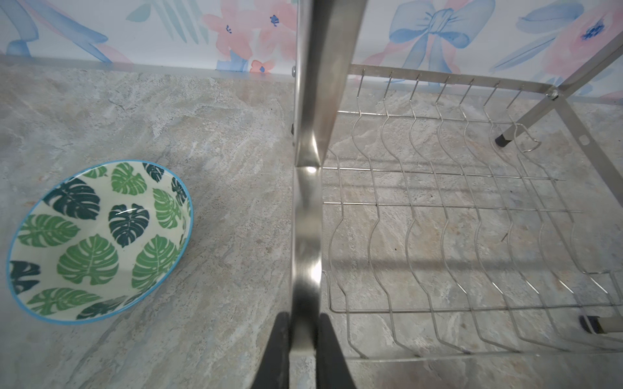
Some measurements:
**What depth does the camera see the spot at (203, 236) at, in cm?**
Approximately 22.8 centimetres.

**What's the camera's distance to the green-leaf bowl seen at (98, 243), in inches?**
Roughly 7.9 inches.

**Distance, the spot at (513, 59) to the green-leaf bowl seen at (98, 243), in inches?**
24.6 inches or so.

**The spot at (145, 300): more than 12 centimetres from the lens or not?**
yep

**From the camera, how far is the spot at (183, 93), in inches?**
Somewhere near 12.2 inches.

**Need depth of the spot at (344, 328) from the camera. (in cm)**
Maybe 20.5 centimetres.

